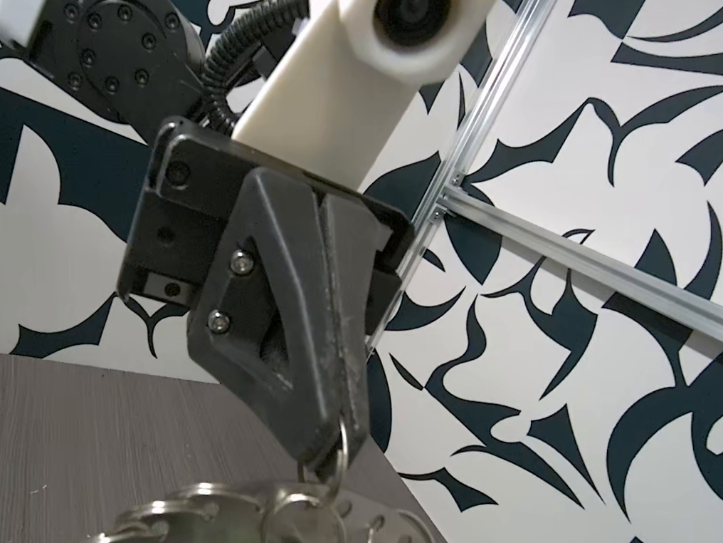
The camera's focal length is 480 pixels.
distance camera to the point at (74, 26) = 19.5 cm
distance from camera to the point at (576, 303) = 69.1 cm
the point at (720, 356) range from camera = 57.0 cm
